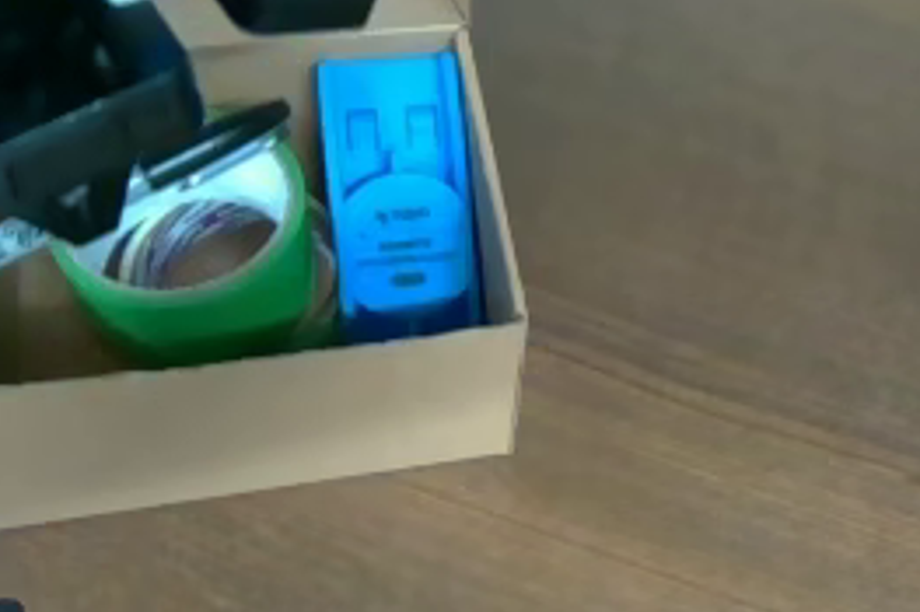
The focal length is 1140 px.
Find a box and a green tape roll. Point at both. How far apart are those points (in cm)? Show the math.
Box: pixel (57, 435), depth: about 35.8 cm
Green tape roll: pixel (222, 319), depth: about 39.7 cm
Difference in the image plane: about 5.2 cm
Depth difference = 39.7 - 35.8 = 3.9 cm
Straight-line distance = sqrt(difference in the image plane^2 + depth difference^2) = sqrt(5.2^2 + 3.9^2) = 6.5 cm
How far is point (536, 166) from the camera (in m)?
0.533
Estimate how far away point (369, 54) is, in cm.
43.5
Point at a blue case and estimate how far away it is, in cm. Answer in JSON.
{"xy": [390, 96], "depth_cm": 43.5}
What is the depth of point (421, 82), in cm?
43.8
